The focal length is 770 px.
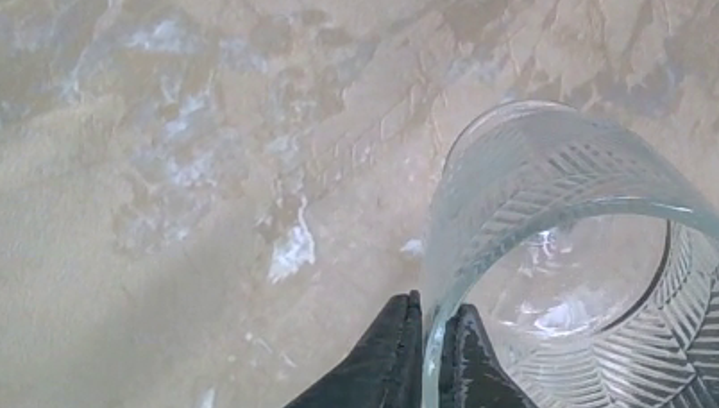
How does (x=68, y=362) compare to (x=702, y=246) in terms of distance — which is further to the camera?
(x=68, y=362)

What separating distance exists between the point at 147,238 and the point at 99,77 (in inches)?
2.62

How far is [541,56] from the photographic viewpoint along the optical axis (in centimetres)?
33.8

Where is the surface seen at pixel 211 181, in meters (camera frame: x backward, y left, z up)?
(-0.311, 0.056, 0.009)

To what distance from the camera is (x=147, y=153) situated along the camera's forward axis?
12.24 inches

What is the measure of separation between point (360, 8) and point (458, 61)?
1.89 inches

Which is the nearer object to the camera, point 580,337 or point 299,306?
point 580,337

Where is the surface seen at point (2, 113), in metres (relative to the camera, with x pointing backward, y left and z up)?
(-0.309, 0.131, 0.034)

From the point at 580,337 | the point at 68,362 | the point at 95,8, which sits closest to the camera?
the point at 580,337

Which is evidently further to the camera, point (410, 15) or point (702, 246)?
point (410, 15)

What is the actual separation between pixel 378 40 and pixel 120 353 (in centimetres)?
16.0

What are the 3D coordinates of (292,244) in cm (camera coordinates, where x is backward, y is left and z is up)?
(-30.8, 2.5, -1.6)

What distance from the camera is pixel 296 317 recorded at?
303 millimetres

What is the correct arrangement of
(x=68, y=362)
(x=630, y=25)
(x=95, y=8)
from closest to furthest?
(x=68, y=362) < (x=95, y=8) < (x=630, y=25)

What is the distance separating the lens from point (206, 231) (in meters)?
0.307

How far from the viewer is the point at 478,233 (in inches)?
5.55

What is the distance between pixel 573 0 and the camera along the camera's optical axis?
346 mm

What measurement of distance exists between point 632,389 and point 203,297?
0.182 meters

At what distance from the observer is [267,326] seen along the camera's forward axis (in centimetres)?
30.1

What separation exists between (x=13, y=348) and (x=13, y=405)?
20mm

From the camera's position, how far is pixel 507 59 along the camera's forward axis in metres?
0.335

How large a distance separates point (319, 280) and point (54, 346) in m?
0.096

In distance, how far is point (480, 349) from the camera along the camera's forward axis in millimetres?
115
